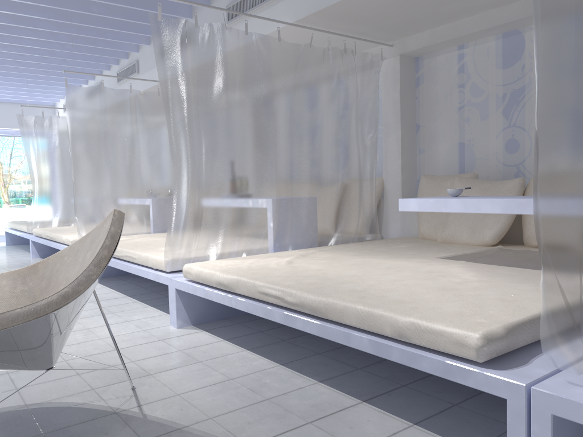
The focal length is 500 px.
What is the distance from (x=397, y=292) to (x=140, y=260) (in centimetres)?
214

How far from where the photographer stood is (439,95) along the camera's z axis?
4.07 meters

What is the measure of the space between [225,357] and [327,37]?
266 centimetres

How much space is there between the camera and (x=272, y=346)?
264cm

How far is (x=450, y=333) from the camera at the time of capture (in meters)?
1.49

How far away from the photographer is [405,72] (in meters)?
4.17

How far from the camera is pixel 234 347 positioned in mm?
2628

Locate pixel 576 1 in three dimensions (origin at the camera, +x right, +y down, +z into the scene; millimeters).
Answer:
(799, -607, 1415)

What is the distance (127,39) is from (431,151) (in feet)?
11.5

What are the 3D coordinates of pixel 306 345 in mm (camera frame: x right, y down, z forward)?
(79, 662, 2640)

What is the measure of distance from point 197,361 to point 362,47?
3.04 meters

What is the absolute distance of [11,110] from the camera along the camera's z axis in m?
8.85

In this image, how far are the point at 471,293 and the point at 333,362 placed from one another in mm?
779

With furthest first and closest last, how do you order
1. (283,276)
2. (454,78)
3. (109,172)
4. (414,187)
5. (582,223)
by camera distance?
1. (109,172)
2. (414,187)
3. (454,78)
4. (283,276)
5. (582,223)

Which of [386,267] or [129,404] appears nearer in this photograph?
[129,404]

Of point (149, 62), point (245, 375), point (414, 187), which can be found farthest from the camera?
point (149, 62)

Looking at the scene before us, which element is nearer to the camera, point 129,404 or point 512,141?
point 129,404

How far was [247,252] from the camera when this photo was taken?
3398 millimetres

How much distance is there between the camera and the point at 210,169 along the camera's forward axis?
321cm

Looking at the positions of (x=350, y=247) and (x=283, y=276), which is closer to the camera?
(x=283, y=276)

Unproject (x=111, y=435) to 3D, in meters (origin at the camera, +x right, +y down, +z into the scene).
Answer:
(-0.61, 0.74, 1.72)

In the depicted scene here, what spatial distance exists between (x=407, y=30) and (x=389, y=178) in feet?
3.88

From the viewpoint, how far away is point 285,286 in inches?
85.9
